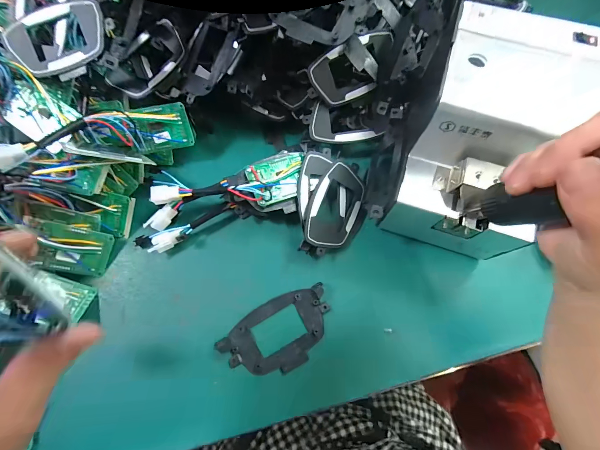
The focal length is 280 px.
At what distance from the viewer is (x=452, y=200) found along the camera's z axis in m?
0.255

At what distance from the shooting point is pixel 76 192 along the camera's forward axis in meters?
0.298

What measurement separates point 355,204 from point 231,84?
0.657 feet

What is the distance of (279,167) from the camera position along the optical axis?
0.320 meters

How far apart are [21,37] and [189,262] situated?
282mm

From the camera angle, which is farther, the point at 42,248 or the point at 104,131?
the point at 104,131

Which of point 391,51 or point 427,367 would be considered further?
point 391,51

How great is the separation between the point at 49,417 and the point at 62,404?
1.2 centimetres

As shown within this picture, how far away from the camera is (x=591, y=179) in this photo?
4.80 inches

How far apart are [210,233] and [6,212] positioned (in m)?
0.191

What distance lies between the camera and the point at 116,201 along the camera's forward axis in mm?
324

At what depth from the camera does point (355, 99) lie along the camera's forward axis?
13.14 inches

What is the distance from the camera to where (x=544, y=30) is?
0.236 metres

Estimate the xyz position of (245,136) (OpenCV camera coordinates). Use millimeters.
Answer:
(-74, -121, 384)

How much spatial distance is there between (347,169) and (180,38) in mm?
244

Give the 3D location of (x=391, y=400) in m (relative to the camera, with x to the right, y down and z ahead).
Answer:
(0.139, 0.265, 0.425)

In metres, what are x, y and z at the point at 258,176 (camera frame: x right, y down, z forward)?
(-0.046, -0.053, 0.309)

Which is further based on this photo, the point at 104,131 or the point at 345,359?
the point at 104,131

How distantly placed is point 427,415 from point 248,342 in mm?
333

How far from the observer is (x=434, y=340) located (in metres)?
0.292

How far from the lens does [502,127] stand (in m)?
0.213
